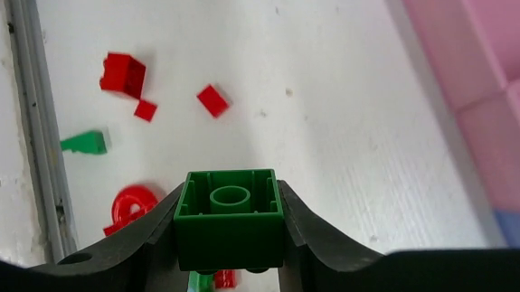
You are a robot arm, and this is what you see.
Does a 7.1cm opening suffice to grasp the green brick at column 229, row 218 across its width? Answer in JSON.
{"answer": true}
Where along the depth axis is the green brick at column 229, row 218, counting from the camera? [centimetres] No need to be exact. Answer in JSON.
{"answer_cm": 10}
